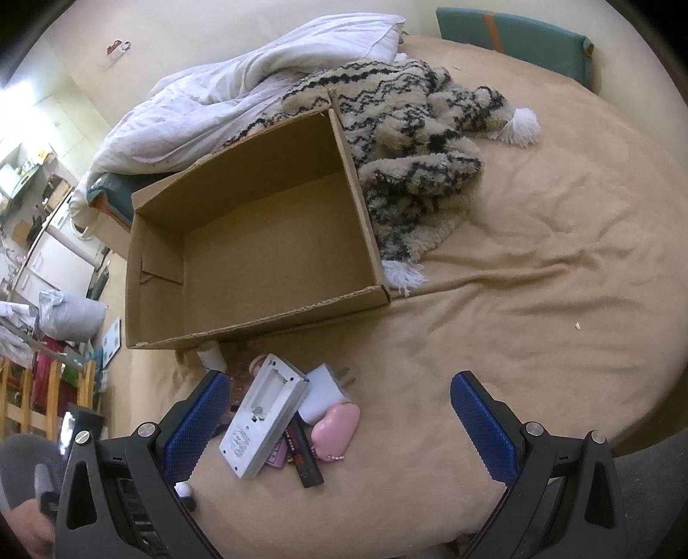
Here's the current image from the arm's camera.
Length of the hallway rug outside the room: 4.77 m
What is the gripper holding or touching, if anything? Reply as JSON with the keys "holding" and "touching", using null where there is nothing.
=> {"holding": null, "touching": null}
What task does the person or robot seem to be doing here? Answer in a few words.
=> Sorting small items into a box
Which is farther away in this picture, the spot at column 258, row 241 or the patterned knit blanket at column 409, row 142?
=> The spot at column 258, row 241
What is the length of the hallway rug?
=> The hallway rug is 4.77 m long.
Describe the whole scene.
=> An open, empty cardboard box sits on a tan cloth-covered surface, with a small pile of items in front of it, including a white device, a white plug and a pink heart-shaped object. Behind the box are a white cover and a fluffy cream and black blanket with white tassels. A cluttered room is visible on the left, and two gripper fingers with blue pads reach in from the bottom.
